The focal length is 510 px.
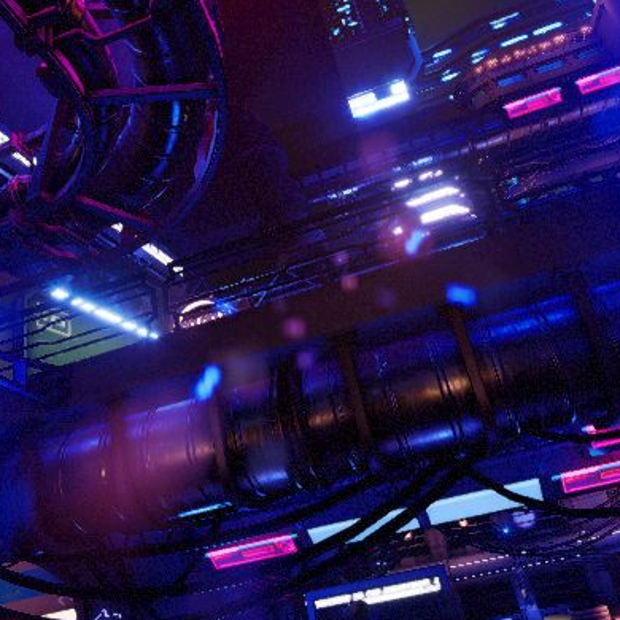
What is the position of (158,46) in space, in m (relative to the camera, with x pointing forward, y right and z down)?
(7.83, -2.32, -4.05)

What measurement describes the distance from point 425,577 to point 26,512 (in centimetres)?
1521

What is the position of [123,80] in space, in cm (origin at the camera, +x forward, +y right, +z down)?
(2695, -978, -1211)

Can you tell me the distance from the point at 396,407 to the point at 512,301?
2.46 metres

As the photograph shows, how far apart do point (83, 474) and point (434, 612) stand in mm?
15321

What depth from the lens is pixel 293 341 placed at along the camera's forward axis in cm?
689

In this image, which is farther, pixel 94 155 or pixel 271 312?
pixel 94 155

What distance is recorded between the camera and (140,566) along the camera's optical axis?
21638 millimetres

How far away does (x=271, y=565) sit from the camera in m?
8.33

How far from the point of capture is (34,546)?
24.5 feet

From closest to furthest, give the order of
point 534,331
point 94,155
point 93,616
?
point 534,331
point 94,155
point 93,616

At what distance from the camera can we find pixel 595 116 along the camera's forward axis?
5889 cm

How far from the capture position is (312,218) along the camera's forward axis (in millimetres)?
7610

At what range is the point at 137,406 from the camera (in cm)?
858

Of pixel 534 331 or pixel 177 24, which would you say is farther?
pixel 177 24

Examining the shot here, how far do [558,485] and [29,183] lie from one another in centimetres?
2031

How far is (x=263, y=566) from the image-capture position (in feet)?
27.4

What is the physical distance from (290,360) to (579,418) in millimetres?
4094

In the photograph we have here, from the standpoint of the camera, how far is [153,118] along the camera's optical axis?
9287mm

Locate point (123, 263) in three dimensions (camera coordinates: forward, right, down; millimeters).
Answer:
(26943, -9724, -2468)

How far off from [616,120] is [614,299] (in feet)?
8.28

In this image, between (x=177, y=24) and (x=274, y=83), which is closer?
(x=177, y=24)

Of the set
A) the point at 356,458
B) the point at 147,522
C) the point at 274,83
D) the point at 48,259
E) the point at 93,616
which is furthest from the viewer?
the point at 274,83
